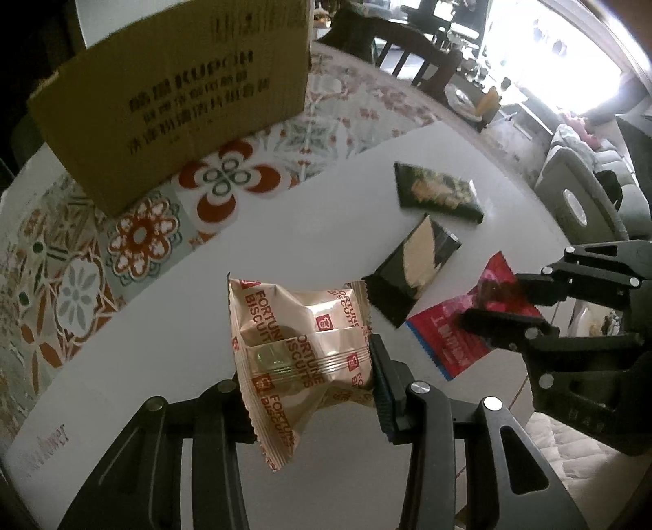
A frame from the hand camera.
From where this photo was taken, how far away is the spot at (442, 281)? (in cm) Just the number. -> 17.8
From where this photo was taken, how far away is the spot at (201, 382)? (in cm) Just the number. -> 13.7
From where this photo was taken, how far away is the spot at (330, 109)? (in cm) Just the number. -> 24.3
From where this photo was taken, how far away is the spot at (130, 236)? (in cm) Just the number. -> 16.7
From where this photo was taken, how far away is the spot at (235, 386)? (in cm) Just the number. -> 7.7
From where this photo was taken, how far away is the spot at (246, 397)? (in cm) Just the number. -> 6.9
